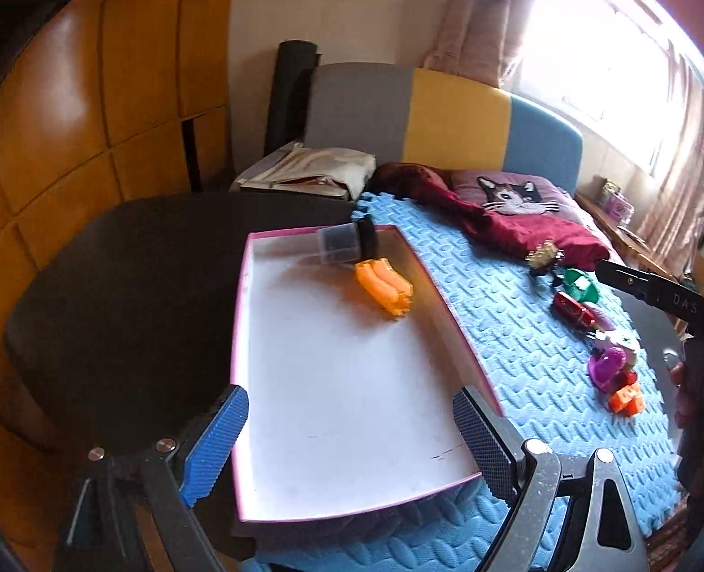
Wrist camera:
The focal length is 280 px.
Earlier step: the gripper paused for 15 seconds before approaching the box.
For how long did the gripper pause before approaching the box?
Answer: The gripper paused for 15 seconds.
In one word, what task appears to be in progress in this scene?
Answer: Sorting
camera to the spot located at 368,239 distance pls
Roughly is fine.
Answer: 301 millimetres
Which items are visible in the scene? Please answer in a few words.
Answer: Shallow box, small colourful objects, blue mat, cat pillow, curtains, gripper
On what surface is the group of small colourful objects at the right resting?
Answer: The small colourful objects are resting on the blue textured mat.
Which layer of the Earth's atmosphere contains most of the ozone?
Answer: The stratosphere contains most of the ozone in the Earth's atmosphere.
